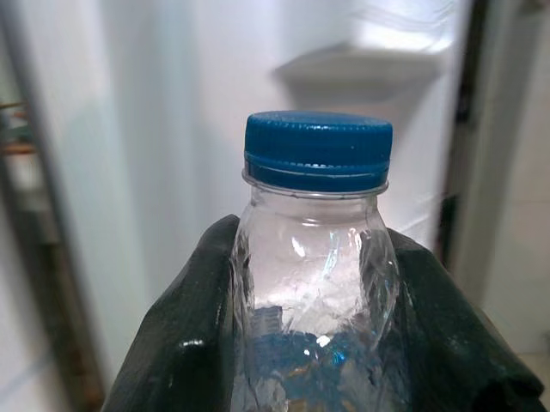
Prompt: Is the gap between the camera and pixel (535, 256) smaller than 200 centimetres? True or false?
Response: True.

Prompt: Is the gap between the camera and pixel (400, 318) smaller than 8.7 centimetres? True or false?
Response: True.

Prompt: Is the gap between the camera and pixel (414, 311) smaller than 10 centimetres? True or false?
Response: True.

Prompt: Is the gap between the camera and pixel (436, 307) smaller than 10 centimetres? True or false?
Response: True.

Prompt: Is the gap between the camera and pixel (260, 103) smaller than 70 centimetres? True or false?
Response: True.

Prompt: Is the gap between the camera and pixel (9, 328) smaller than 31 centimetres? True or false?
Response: True.

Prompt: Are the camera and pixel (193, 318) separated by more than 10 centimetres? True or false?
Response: False.

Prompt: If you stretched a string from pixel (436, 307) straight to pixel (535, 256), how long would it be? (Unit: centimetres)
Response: About 102.3 centimetres.

